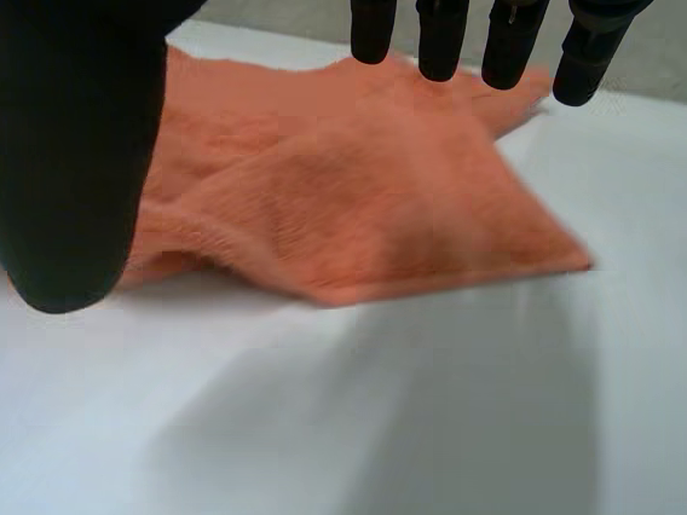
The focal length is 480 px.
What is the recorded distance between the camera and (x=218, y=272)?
216 millimetres

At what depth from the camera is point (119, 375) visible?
173mm

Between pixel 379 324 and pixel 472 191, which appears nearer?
pixel 379 324

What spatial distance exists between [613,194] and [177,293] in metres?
0.274

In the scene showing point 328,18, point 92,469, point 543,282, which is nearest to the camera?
point 92,469

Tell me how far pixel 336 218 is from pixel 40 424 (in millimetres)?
149

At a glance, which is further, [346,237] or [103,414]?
[346,237]

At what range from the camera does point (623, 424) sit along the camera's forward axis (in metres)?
0.168

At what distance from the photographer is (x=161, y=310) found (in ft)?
0.650

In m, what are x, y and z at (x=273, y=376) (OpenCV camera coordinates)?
(-0.025, 0.044, 0.177)

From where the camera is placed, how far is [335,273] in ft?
0.714

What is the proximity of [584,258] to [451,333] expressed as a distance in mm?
95

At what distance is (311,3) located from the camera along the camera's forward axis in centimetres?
68.2

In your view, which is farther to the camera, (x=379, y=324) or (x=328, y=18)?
(x=328, y=18)

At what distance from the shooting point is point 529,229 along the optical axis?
0.253 m

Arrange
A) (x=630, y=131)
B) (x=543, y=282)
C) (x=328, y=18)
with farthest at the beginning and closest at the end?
(x=328, y=18)
(x=630, y=131)
(x=543, y=282)

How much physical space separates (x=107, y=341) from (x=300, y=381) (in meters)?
0.077

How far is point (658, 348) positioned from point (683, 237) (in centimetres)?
10.8

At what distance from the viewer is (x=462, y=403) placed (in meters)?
0.171

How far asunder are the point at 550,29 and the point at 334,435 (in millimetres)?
574

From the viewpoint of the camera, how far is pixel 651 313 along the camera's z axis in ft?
0.696

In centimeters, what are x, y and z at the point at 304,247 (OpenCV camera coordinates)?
(-1.9, -0.5, 22.8)

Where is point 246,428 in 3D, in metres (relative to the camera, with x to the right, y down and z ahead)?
(-0.032, 0.057, 0.160)
